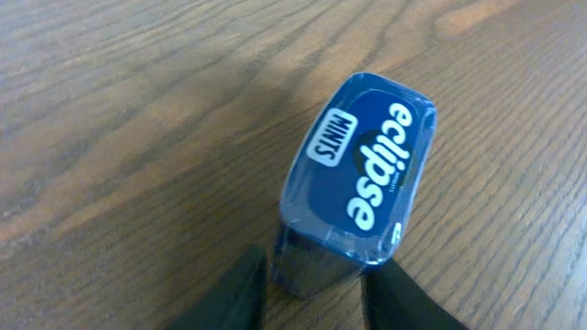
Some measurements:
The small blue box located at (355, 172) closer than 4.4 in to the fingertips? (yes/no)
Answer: Yes.
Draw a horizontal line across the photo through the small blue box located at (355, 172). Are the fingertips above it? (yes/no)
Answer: No.
